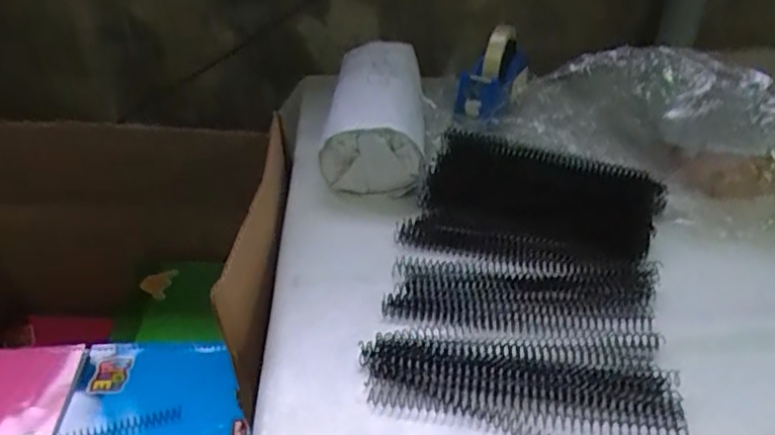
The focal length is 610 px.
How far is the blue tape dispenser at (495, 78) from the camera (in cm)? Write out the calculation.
Edge pixels: (515, 29), (455, 113)
Real size ≈ 12.9 cm
Size in the image = sqrt((515 - 455)^2 + (113 - 29)^2) = 103 px
Distance from the camera = focal length * real size / size in the image = 610 * 12.9 / 103 = 76.4 cm
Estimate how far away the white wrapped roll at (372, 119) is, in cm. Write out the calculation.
Edge pixels: (374, 40), (373, 194)
Real size ≈ 18.3 cm
Size in the image = sqrt((374 - 373)^2 + (194 - 40)^2) = 154 px
Distance from the camera = focal length * real size / size in the image = 610 * 18.3 / 154 = 72.5 cm
